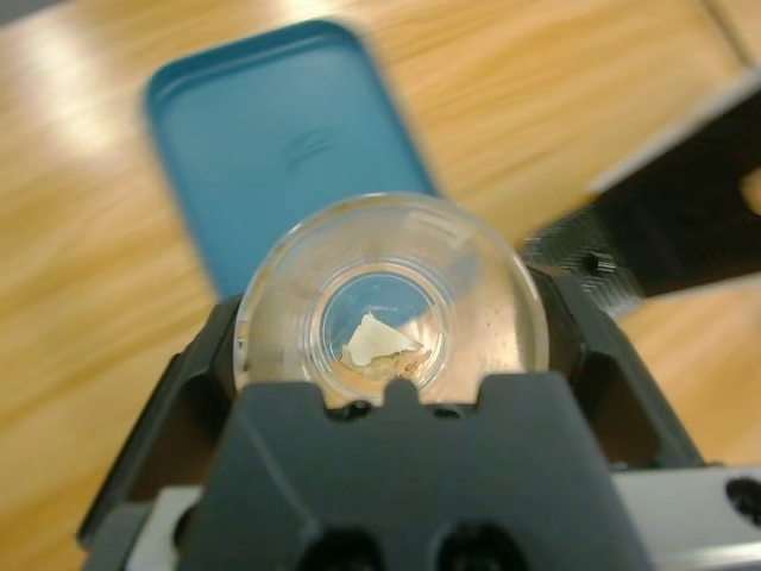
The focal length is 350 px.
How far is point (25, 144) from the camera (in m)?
0.227
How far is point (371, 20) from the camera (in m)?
0.278
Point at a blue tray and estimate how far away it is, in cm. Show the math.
Pixel: (276, 124)
Edge pixels: (176, 191), (383, 89)
Size in pixels = sqrt((383 - 176)^2 + (191 - 89)^2) = 231 px
True size: about 16.7 cm
Distance = focal length * true size / size in pixels = 350 * 16.7 / 231 = 25.3 cm
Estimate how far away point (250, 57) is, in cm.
25.4
